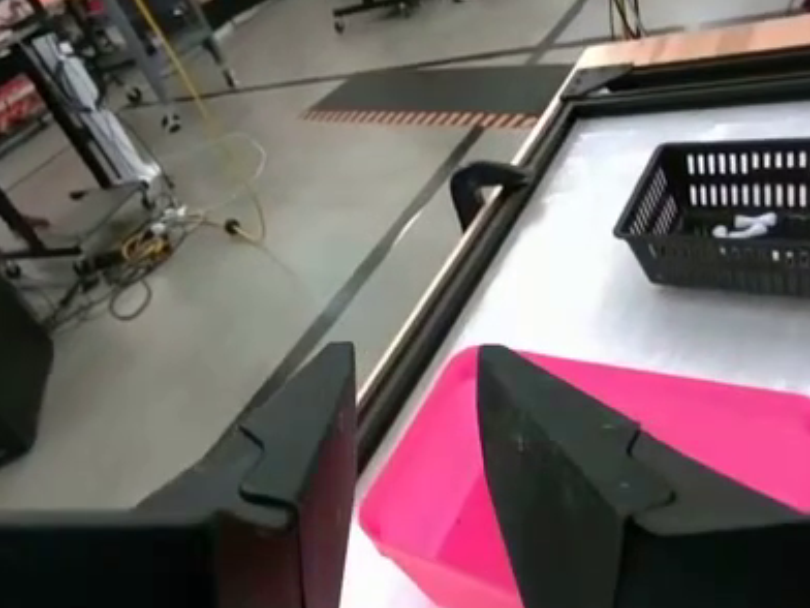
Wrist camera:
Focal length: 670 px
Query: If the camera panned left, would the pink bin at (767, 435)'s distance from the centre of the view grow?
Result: yes
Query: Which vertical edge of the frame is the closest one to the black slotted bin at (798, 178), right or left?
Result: right
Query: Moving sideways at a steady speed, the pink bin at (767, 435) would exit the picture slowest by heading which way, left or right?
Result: left
